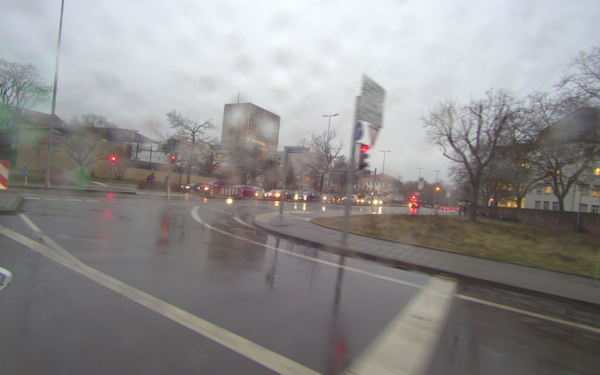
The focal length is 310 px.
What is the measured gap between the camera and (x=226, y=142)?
29100 millimetres

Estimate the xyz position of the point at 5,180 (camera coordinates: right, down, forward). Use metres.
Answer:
(-8.24, -0.42, 8.60)

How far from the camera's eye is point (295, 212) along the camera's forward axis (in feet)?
61.1

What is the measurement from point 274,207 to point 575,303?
1709cm

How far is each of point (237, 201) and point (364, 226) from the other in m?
19.1

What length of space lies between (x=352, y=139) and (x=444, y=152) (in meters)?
19.4

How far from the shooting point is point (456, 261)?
29.0ft

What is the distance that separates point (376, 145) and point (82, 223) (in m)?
9.62

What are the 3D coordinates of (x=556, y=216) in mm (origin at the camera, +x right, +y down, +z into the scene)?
(31561, 2479, 38155)

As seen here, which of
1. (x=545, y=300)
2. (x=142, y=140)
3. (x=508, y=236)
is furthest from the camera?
(x=142, y=140)

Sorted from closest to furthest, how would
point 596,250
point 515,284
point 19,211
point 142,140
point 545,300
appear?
point 545,300
point 515,284
point 19,211
point 596,250
point 142,140

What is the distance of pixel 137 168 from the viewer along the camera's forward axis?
54.8 m

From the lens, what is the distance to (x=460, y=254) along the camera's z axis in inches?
392

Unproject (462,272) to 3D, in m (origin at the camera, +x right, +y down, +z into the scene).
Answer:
(4.00, 1.82, 7.62)

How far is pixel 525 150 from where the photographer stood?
42.8 meters

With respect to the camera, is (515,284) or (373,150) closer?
(515,284)

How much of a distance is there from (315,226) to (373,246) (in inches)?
156

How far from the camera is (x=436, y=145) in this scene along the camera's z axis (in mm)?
25190

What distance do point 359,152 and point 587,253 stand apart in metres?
9.58

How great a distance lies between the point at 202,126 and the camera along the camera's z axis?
54218mm

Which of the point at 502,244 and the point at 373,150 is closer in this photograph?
the point at 373,150

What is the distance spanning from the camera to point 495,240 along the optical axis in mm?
12859

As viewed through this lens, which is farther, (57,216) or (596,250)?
(596,250)
